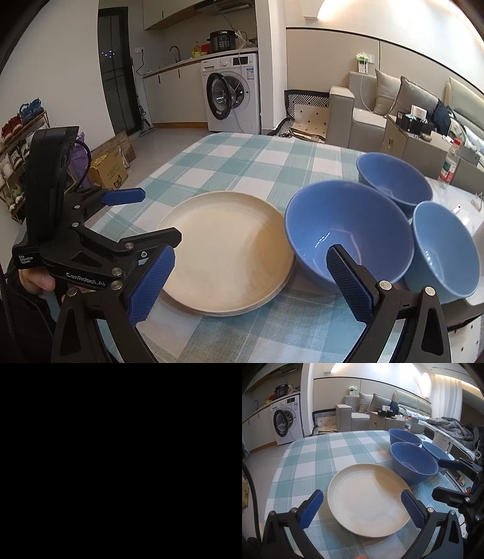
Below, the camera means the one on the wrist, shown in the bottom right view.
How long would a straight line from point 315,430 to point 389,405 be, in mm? ~1603 mm
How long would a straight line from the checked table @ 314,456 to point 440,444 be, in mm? ~831 mm
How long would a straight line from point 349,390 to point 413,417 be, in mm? ~1477 mm
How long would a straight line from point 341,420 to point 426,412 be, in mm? ~3012 mm
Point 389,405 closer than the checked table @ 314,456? No.
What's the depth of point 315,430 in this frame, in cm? Depth: 168.2 cm.
